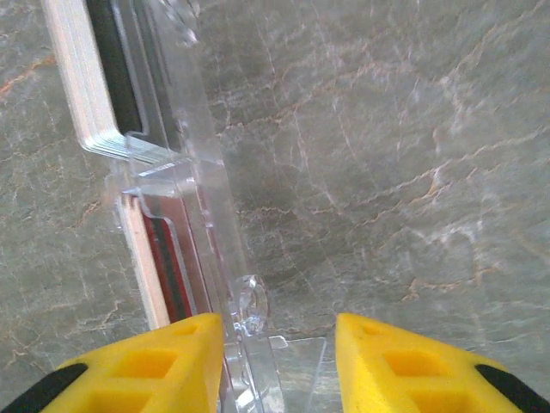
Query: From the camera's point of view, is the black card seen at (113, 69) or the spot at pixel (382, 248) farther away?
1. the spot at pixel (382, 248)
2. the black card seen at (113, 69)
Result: 1. the spot at pixel (382, 248)
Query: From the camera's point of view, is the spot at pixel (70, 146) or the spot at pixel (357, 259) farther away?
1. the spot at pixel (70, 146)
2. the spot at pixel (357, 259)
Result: 1. the spot at pixel (70, 146)
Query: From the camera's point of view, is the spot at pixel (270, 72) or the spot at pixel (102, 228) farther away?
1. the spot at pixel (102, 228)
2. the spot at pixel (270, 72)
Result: 1. the spot at pixel (102, 228)
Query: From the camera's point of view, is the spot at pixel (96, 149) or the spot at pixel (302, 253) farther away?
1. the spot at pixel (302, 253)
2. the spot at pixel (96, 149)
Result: 1. the spot at pixel (302, 253)
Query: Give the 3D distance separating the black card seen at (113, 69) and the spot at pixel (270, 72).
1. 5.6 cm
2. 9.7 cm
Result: 2. 9.7 cm
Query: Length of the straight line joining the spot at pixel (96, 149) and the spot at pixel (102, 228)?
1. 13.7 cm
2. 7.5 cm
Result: 1. 13.7 cm
